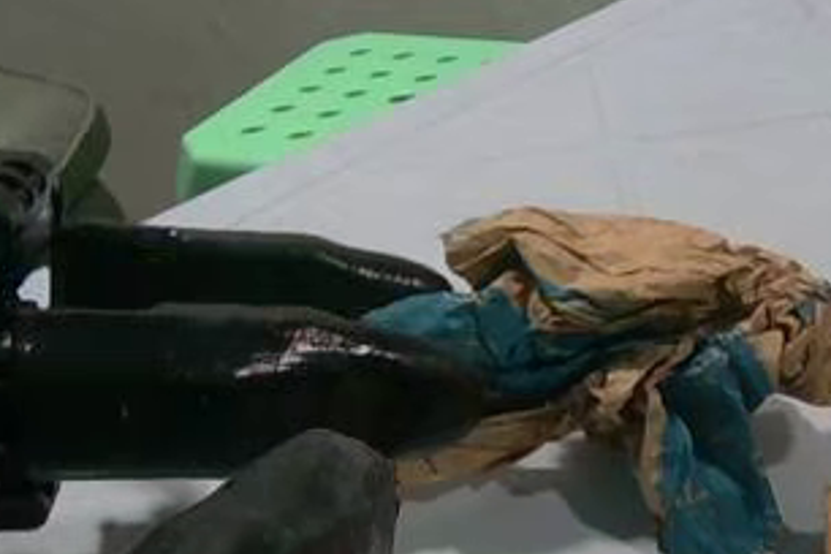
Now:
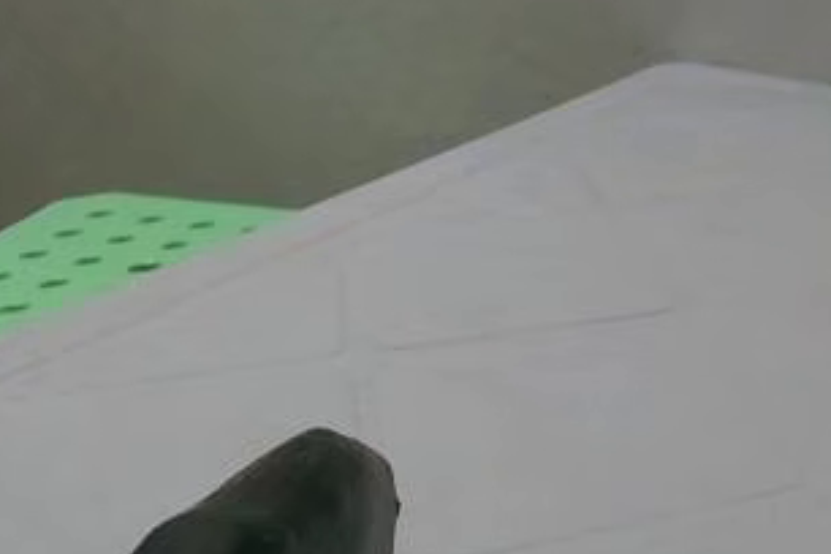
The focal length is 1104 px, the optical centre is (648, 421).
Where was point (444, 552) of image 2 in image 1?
hidden
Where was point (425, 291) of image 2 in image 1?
[667, 94]
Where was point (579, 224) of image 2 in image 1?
[797, 35]
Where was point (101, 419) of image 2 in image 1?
[432, 190]
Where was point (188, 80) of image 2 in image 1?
out of view
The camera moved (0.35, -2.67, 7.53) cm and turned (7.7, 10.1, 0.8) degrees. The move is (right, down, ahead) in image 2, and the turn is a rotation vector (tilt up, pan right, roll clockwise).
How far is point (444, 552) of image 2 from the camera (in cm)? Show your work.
Match in image 1: hidden, so can't triangulate
Depth by eye ≈ 24.5 cm
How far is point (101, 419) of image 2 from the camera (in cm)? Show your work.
Match in image 1: (432, 190)
Lens distortion: small
Corrected for the turn = (432, 190) rotated by (-7.7, -10.1, -0.8) degrees = (224, 338)
Shift in x = 224 - 101 = 123 px
Pixels from centre = 224 - 648 = -424 px
Depth = (focal length * move right - pixels from centre * move ahead) / shift = (1104 * 0.35 - (-424) * 7.53) / 123 = (386.4 - (-3192.72)) / 123 = 3579.12 / 123 = 29.1 cm
